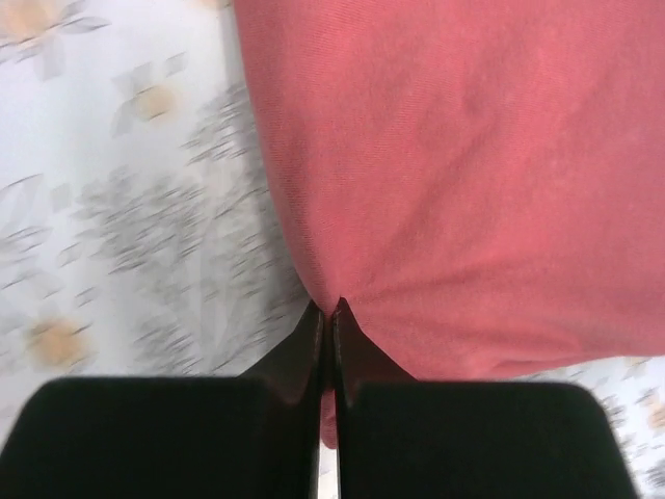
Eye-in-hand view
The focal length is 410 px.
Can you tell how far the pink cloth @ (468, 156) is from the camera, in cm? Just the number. 15.0
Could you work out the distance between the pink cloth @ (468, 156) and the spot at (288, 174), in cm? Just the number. 6.6
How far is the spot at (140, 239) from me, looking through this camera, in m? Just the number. 0.139
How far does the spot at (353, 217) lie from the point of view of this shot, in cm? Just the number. 14.6
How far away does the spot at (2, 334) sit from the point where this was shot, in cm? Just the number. 13.8
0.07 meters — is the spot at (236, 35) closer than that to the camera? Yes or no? No
